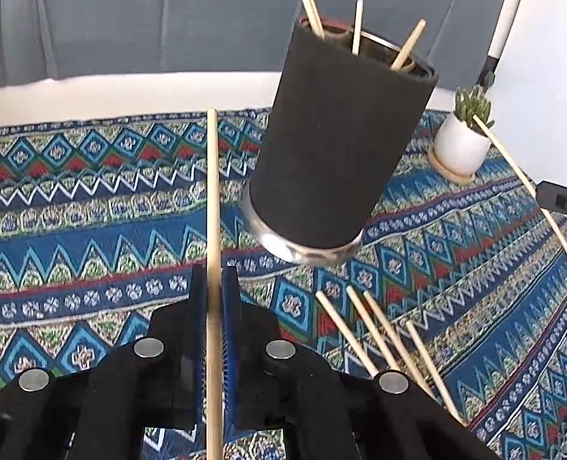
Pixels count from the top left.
The camera sees the spot at 140,280 at a depth of 24 cm.
The camera sees the spot at 64,174 at a depth of 28 cm.
The camera sees the spot at 426,319 at a depth of 29 cm.
The camera sees the spot at 46,15 at a depth of 31 cm.
